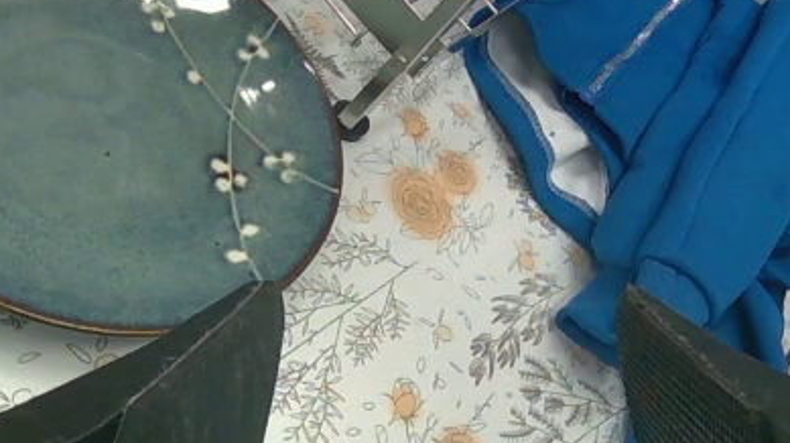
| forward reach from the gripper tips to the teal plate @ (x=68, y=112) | 0.159 metres |
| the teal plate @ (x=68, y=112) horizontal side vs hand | left |
